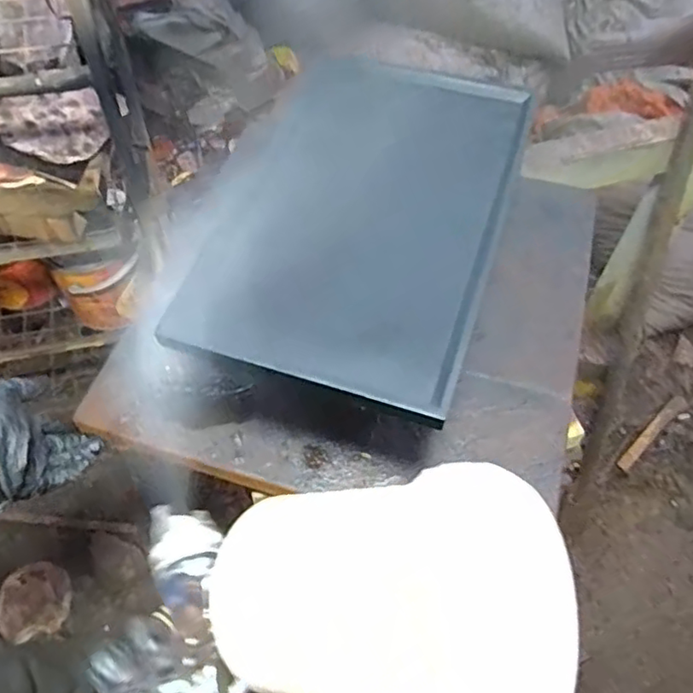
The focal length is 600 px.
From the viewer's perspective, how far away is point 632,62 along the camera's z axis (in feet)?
6.65

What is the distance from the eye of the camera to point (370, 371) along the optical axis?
47.3 centimetres

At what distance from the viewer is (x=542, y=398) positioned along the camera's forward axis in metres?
0.68

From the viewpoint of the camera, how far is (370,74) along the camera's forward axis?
654mm

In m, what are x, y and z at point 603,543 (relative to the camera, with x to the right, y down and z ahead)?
(0.591, 0.452, 1.385)

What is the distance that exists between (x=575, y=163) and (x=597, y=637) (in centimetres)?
96.4

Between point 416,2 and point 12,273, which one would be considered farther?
point 416,2

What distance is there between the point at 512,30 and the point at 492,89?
1.51 meters

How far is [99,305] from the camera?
114.1 centimetres

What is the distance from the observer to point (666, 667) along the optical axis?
4.075ft

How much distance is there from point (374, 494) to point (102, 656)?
205 mm

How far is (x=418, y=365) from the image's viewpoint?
46.9 centimetres

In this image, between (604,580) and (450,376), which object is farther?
(604,580)

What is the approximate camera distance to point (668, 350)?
1.72 meters

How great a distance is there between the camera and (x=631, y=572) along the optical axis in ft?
4.38

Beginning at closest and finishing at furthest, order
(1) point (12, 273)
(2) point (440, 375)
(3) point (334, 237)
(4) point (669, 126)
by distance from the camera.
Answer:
(2) point (440, 375) → (3) point (334, 237) → (4) point (669, 126) → (1) point (12, 273)

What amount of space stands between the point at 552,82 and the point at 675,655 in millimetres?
1688

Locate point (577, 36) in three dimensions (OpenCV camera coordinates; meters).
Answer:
(0.764, -1.027, 1.997)

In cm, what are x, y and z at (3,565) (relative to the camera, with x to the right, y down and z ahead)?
(-80.0, 51.1, 140.8)

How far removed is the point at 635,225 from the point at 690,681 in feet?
3.08

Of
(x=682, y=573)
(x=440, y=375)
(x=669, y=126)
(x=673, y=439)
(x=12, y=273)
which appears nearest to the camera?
(x=440, y=375)

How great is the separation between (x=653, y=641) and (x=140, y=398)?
1197mm

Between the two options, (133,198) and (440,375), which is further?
(133,198)
